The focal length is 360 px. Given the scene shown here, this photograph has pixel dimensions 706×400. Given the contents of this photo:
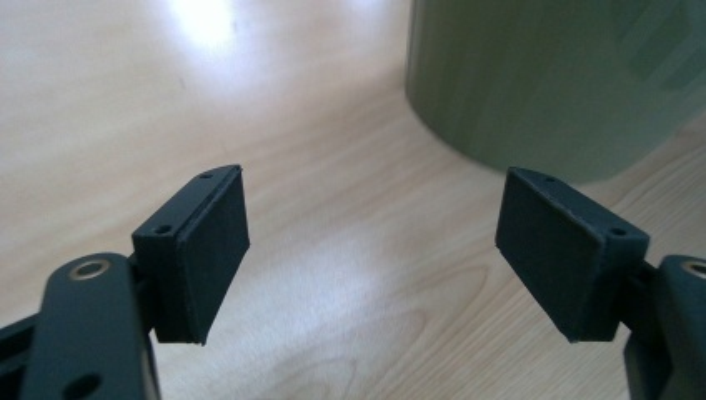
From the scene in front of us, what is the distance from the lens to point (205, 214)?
0.260 ft

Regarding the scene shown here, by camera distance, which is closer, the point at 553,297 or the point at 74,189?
the point at 553,297

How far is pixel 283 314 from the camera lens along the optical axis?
0.511 feet

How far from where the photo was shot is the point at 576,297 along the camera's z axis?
78mm

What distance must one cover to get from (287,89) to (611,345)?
22.7cm

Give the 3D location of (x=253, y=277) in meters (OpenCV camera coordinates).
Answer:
(-0.045, 0.035, 0.165)

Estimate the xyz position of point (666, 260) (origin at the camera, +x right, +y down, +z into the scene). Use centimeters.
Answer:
(6.0, 1.2, 6.9)

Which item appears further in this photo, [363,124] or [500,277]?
[363,124]

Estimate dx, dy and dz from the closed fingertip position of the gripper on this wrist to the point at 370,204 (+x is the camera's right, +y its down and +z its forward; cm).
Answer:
(0.5, 0.7, 8.4)

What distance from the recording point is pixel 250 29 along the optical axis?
0.288 metres

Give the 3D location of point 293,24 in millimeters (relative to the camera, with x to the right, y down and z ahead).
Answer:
(-48, -144, 296)

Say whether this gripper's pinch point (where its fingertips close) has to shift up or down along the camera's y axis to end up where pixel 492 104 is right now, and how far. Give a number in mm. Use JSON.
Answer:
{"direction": "up", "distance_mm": 43}

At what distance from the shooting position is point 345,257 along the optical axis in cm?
17.3

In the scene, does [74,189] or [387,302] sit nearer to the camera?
[387,302]

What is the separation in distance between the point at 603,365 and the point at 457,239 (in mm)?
79

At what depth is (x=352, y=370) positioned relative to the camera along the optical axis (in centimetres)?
14.4

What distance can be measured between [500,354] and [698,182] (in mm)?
171

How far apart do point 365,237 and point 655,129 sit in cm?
14.9

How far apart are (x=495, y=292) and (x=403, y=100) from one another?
0.138 meters

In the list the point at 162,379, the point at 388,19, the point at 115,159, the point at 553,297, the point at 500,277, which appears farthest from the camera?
the point at 388,19

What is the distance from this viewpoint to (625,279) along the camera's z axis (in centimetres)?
7.3

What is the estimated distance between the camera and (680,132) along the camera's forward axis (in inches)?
9.34

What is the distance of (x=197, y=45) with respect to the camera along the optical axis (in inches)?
10.67

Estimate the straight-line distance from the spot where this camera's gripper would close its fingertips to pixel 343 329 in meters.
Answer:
0.076

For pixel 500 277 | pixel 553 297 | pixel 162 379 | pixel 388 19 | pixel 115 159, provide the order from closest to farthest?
pixel 553 297 < pixel 162 379 < pixel 500 277 < pixel 115 159 < pixel 388 19

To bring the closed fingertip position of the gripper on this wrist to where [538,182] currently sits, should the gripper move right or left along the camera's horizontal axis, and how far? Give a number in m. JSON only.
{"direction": "right", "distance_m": 0.044}
